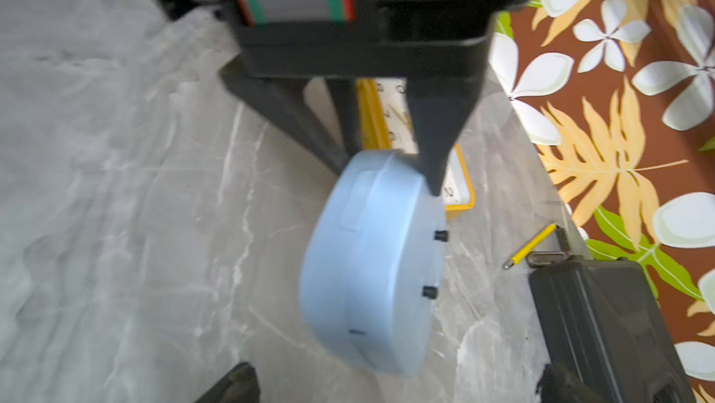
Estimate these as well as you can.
What translation, sideways and vertical only, points the jaws at the pale blue alarm? Report lengths in mm. Roughly is fine. Just the number. Count right and up as positive.
-10, 19

I want to know how far the pale blue alarm is from the camera. Report lengths in mm. Roughly is fine. Just the number.
114

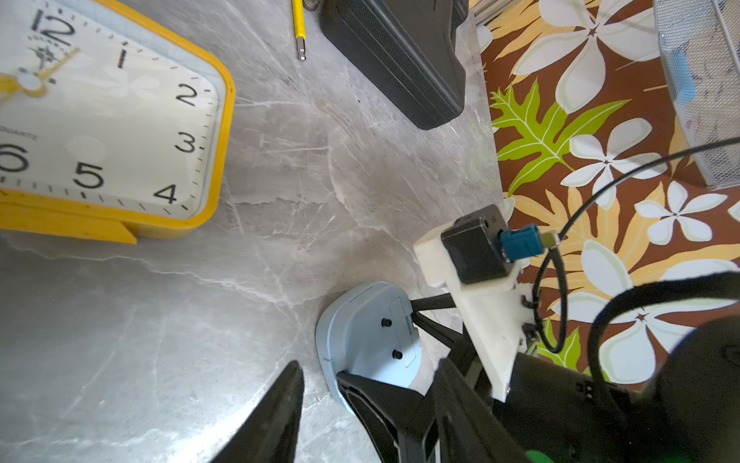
I want to know how far the alarm seen at x=360, y=320 is from the camera. Report lengths in mm. Roughly is fine. Just the number.
207

